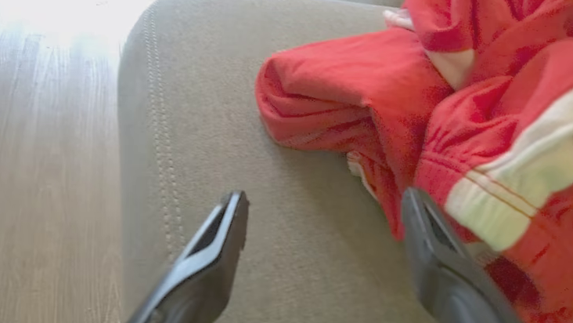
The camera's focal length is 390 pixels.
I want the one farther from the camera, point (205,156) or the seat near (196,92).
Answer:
The seat near (196,92).
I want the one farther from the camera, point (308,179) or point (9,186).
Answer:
Point (9,186).
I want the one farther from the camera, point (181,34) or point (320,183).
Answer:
Point (181,34).
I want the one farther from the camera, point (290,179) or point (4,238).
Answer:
Point (4,238).
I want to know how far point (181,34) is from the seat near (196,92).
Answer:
90 millimeters.
